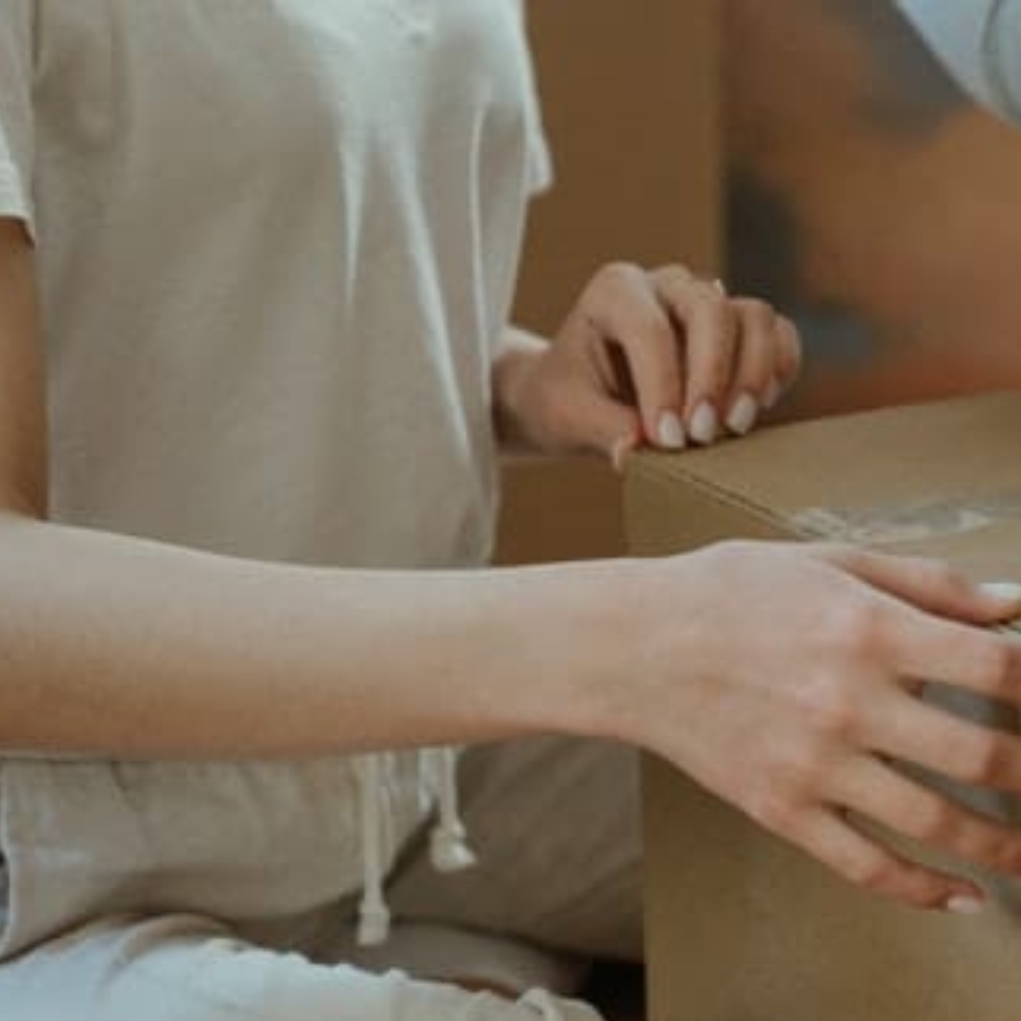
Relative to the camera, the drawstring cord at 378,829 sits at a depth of 1.73 m.
